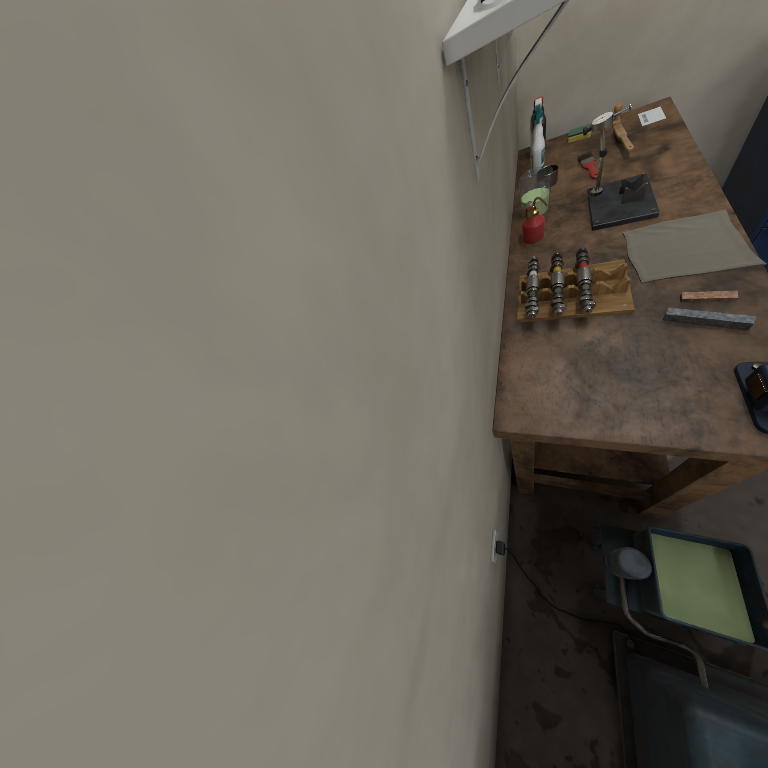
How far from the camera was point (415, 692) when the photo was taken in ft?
0.967

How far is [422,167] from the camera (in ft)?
0.948

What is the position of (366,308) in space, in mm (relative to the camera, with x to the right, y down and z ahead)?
(-13, -55, 198)

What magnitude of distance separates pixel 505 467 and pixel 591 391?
57.9 centimetres

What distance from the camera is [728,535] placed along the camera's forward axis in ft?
3.490

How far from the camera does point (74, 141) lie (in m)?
0.073

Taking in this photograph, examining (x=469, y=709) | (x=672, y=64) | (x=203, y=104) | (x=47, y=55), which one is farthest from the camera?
(x=672, y=64)

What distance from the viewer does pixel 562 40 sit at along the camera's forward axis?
126.6cm

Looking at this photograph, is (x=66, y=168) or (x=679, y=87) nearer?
(x=66, y=168)

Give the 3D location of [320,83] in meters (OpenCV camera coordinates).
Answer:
(-0.036, -0.168, 0.153)

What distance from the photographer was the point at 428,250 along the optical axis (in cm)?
30.9

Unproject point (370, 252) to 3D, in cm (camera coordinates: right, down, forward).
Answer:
(-1.0, -9.7, 20.2)

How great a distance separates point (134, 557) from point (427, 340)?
0.914ft

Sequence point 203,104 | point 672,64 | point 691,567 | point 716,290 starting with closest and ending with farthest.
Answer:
point 203,104 → point 716,290 → point 691,567 → point 672,64

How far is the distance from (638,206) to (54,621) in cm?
147.8

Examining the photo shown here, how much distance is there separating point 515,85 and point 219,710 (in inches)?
83.93

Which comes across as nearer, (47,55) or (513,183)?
(47,55)

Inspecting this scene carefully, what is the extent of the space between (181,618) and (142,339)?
0.097 m

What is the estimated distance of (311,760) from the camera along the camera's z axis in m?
0.155

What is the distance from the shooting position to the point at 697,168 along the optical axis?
0.961 meters

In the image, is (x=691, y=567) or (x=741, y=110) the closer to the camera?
(x=691, y=567)

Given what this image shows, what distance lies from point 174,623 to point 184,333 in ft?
0.330

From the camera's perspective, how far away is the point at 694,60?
1.219 metres
